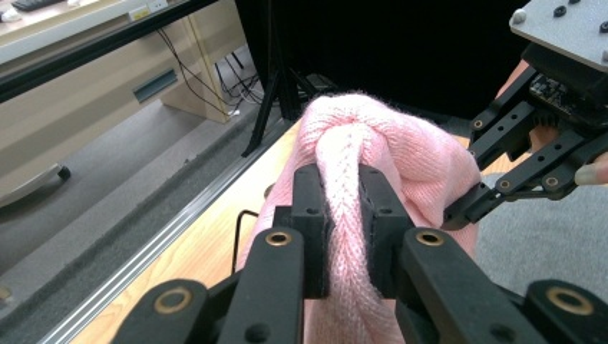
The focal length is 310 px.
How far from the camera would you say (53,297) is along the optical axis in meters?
1.089

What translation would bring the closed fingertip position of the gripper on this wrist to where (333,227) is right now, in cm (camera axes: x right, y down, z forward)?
(-0.2, 0.8, -2.7)

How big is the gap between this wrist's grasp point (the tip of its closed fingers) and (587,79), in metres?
0.152

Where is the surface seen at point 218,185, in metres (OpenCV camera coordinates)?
(-0.380, 0.060, 1.378)

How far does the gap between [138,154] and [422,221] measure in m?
1.743

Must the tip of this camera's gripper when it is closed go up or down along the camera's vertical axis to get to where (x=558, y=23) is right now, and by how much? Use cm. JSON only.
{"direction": "up", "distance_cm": 7.9}

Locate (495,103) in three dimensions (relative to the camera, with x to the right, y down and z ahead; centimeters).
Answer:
(12.7, -4.6, 20.6)

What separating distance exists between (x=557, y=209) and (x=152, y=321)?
1.641ft

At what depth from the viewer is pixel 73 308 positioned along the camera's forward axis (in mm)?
1048

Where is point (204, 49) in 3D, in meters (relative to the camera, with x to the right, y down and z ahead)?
(-0.482, -0.590, 1.490)

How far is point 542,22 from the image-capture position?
0.497 ft

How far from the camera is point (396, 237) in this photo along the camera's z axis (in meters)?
0.078

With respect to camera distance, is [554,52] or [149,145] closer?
[554,52]

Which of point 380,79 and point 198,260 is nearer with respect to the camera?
point 198,260

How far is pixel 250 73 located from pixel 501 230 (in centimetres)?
195.4

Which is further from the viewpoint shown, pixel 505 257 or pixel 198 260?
pixel 198 260

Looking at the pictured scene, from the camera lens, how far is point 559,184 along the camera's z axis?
0.561 feet

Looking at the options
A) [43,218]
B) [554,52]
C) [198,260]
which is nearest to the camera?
[554,52]

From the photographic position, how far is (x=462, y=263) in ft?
0.205

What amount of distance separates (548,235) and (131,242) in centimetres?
129.9

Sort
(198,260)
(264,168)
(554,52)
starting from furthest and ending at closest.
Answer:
(264,168) → (198,260) → (554,52)

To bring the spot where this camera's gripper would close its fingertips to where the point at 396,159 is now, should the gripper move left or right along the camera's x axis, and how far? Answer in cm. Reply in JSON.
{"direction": "right", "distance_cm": 2.9}

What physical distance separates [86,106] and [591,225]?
1431 mm

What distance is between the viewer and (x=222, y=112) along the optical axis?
169.6cm

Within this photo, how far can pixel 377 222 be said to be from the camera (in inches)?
3.06

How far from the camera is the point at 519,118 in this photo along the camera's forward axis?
19.6 centimetres

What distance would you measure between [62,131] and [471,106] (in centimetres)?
160.7
